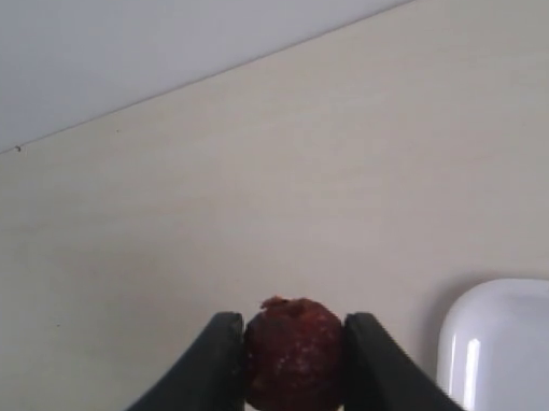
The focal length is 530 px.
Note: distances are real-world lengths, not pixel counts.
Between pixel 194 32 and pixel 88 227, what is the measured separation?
0.758 feet

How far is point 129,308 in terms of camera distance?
437mm

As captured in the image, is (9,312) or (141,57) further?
(9,312)

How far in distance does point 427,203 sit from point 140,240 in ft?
0.858

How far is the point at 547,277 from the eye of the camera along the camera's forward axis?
0.734 feet

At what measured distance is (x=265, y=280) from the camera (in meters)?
0.340

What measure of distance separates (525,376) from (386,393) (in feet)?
0.553

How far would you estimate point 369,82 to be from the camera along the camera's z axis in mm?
314

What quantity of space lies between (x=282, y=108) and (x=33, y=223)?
1.188ft

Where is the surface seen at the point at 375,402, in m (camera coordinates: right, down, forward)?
(0.017, 0.032, 0.087)

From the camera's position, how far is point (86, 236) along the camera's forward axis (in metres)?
0.509

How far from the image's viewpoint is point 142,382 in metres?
0.405

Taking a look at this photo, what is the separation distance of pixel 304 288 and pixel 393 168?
89mm

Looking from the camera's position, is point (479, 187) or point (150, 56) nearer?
point (479, 187)

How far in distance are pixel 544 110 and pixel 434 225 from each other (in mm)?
73

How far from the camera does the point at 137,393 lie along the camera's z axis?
407 mm

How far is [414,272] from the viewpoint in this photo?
26.8cm

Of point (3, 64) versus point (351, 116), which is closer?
point (351, 116)

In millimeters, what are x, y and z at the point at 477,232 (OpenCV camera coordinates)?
(96, 13, 250)

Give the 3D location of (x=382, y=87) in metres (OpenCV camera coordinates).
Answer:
(0.063, -0.069, 0.307)

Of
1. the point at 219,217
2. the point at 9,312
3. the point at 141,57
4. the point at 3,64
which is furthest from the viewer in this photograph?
the point at 9,312

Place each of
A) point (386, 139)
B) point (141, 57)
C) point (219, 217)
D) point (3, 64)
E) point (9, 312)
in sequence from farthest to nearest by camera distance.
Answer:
point (9, 312)
point (3, 64)
point (141, 57)
point (219, 217)
point (386, 139)

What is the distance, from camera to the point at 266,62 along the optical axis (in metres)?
0.385
